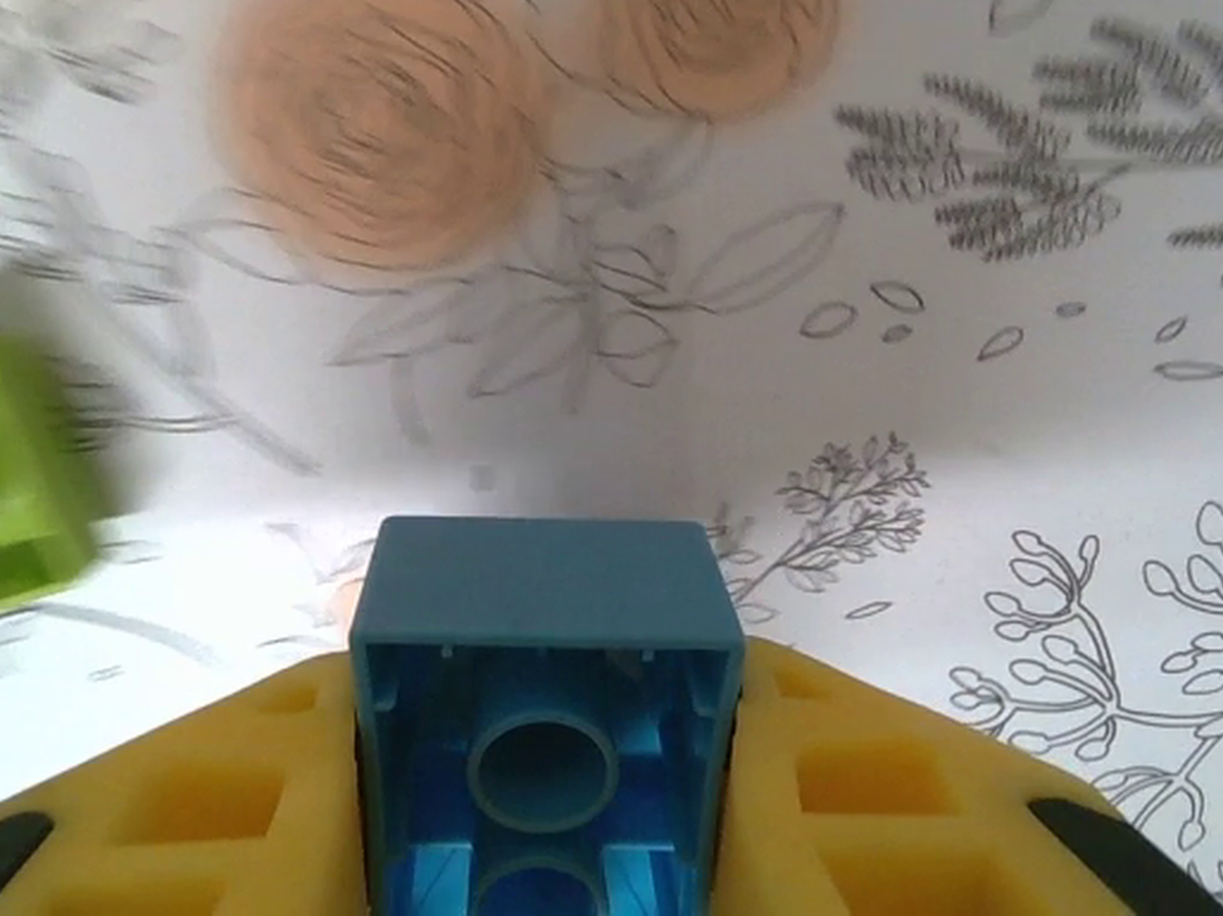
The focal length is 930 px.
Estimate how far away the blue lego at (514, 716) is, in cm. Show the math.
Real size: about 2.9 cm
Opposite edges: (360, 716), (734, 716)
Size in the image = 734 - 360 = 374 px
Distance from the camera = focal length * real size / size in the image = 930 * 2.9 / 374 = 7.2 cm
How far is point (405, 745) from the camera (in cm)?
7.1
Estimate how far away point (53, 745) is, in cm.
13.5
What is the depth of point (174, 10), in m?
0.11
